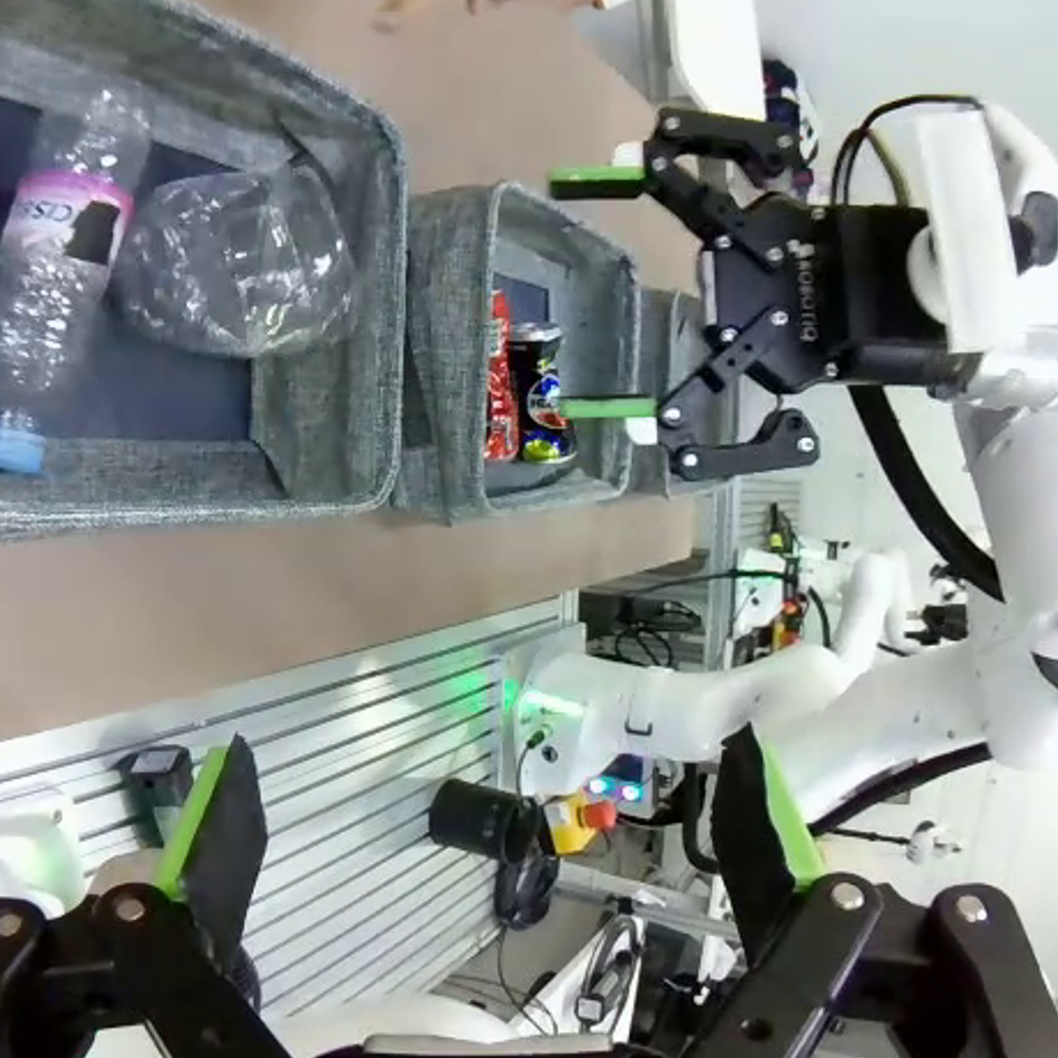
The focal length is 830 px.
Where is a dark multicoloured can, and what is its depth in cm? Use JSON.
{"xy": [535, 434], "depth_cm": 68.4}
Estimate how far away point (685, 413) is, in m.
0.312
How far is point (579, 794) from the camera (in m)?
1.108
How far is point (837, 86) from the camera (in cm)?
258.3
